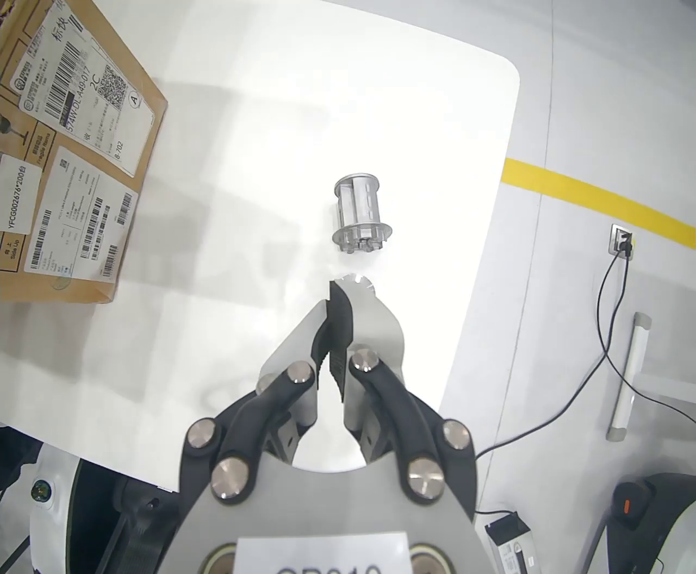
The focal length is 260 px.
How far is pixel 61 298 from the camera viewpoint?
215 mm

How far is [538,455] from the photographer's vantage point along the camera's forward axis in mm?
856

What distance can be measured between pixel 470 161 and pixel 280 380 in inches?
12.68

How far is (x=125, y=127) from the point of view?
0.233 m

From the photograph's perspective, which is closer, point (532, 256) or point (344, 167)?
point (344, 167)

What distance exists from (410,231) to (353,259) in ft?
0.236

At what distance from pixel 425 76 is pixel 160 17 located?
1.114 feet

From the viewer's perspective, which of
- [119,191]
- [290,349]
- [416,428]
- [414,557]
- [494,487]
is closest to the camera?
[414,557]

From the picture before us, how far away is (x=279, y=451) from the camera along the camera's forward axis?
0.262ft

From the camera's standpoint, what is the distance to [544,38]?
1.005 meters

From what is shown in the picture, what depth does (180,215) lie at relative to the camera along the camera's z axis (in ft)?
0.930

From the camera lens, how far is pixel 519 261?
92.2 centimetres

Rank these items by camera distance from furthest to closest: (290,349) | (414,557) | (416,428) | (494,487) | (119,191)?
(494,487), (119,191), (290,349), (416,428), (414,557)

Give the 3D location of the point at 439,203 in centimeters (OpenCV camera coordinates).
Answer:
(11.2, -9.5, 29.0)

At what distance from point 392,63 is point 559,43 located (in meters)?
1.435

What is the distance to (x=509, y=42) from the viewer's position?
39.31 inches

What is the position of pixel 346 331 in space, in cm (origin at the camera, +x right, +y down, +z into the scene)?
(0.2, 1.8, 10.3)

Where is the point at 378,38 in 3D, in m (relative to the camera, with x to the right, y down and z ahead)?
(0.047, -0.301, 0.293)

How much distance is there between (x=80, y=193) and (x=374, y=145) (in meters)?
0.282

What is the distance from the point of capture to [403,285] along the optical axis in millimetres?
287

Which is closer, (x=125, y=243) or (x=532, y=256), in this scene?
(x=125, y=243)

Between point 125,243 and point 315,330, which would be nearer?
point 315,330

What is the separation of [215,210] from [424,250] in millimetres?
235
